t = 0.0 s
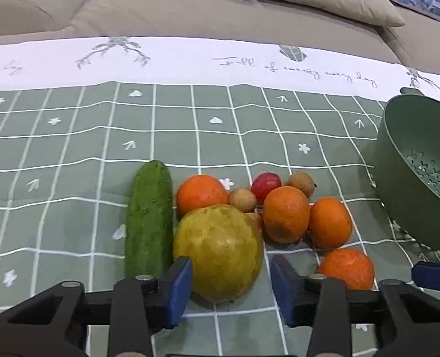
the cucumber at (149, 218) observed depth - 0.247 meters.
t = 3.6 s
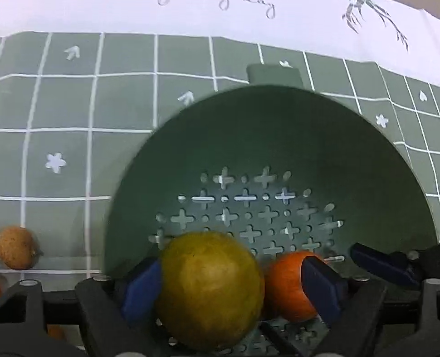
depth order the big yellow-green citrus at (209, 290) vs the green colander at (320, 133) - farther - The green colander.
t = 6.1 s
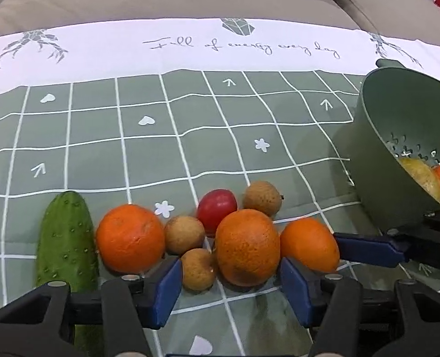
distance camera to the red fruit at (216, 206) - 0.222 meters.
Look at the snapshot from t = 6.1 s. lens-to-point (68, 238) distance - 0.180 meters.
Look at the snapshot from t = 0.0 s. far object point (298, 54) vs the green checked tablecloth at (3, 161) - Point (298, 54).
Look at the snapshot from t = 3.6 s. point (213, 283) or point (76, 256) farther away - Point (76, 256).
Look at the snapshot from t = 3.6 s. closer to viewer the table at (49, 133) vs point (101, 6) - The table at (49, 133).
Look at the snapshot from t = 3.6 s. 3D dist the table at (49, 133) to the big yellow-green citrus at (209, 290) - 0.160 meters.
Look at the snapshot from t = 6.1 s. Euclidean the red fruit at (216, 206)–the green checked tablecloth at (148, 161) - 0.077 meters.
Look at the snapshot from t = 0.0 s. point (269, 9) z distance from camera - 0.642 meters.
